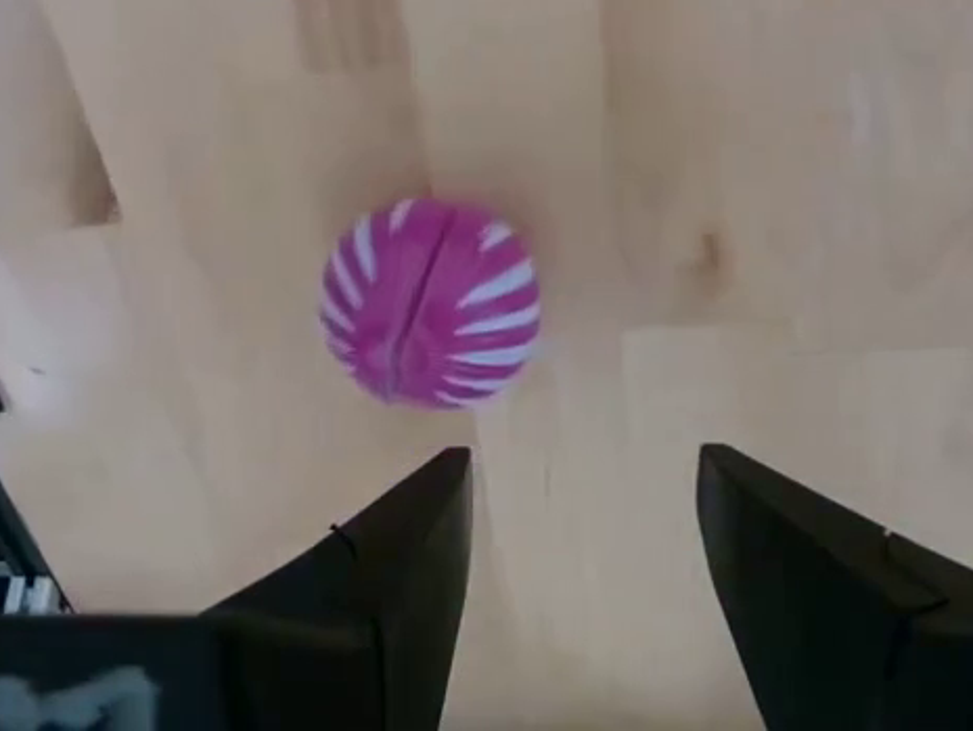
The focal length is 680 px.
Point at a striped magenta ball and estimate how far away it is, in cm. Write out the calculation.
Position in the image: (430, 300)
Opposite edges: (323, 302), (538, 302)
Apparent span = 538 - 323 = 215 px
Real span: about 5.2 cm
Depth = focal length * real span / apparent span = 680 * 5.2 / 215 = 16.4 cm
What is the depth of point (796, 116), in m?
0.166
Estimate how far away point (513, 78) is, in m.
0.169
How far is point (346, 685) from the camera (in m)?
0.051
